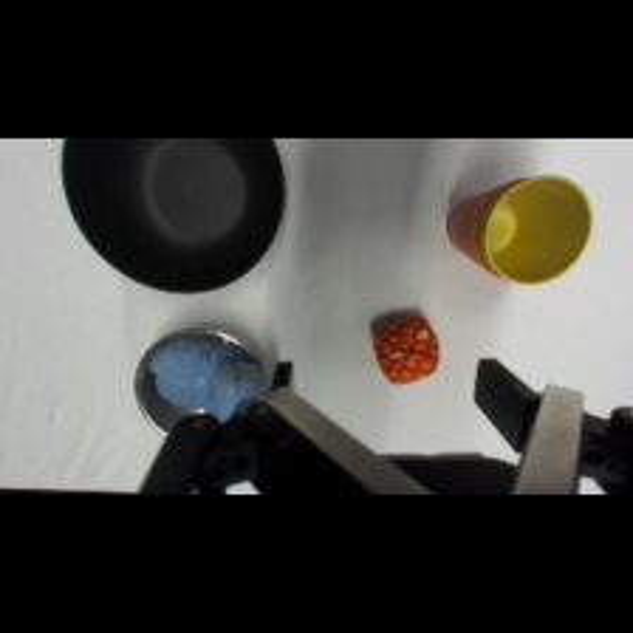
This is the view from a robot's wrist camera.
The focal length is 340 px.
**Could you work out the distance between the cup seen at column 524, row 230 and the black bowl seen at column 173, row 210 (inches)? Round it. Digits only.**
13

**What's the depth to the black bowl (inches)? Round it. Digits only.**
13

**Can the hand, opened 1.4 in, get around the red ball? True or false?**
false

